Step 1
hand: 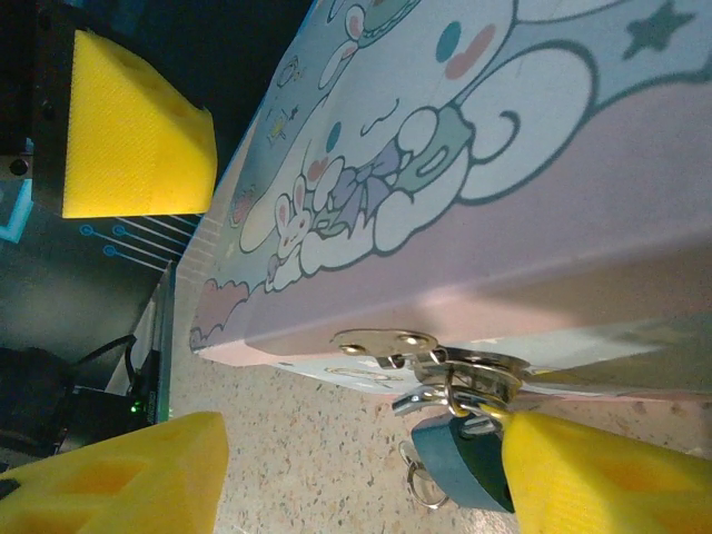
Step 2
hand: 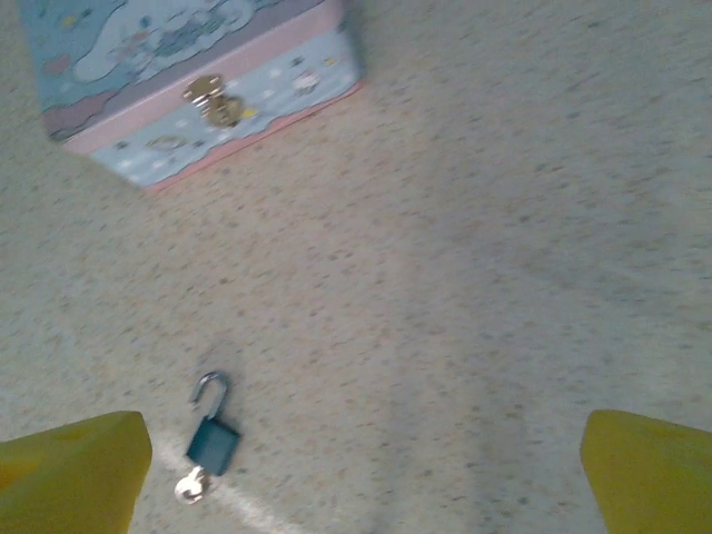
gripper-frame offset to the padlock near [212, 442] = left by 8 cm, down by 12 cm, forward by 11 cm
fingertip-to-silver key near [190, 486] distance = 20 cm
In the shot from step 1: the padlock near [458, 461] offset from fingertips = right by 2 cm, down by 0 cm, back by 1 cm
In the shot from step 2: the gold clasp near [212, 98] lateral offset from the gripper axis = left by 8 cm
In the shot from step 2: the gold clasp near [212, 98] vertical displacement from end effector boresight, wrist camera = up by 5 cm
